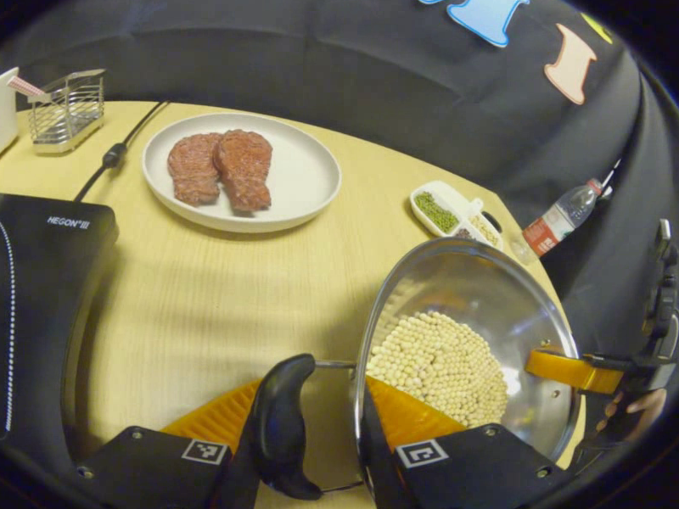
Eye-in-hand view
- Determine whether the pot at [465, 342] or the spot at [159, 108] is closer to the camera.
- The pot at [465, 342]
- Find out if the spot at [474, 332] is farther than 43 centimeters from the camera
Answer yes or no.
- No
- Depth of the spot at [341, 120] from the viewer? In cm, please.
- ~47.2 centimeters
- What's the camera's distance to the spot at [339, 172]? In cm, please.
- ~29.9 centimeters
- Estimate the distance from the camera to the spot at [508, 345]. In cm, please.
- ~24.6 centimeters
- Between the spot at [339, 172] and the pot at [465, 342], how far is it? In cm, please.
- ~25.0 centimeters
